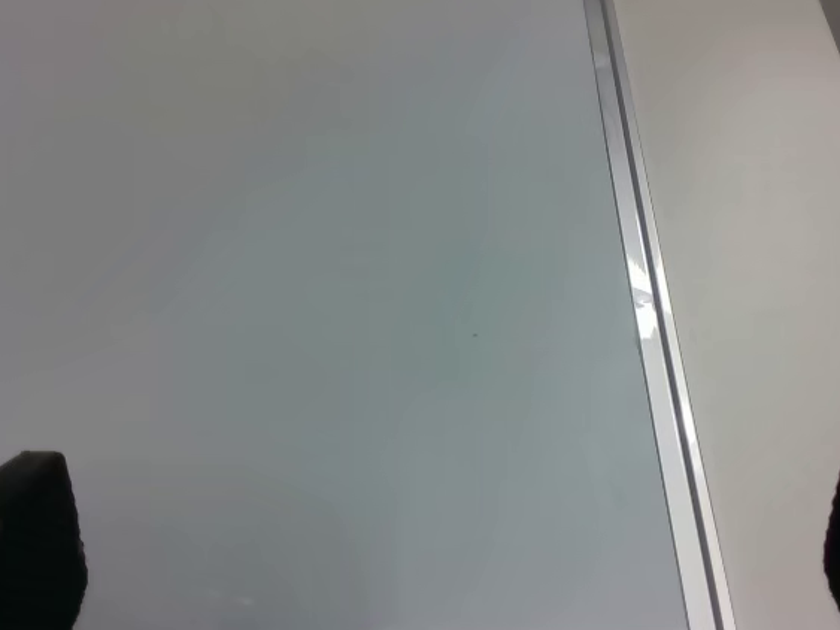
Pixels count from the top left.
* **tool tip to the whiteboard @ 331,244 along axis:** 34.4 cm
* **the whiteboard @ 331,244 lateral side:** left
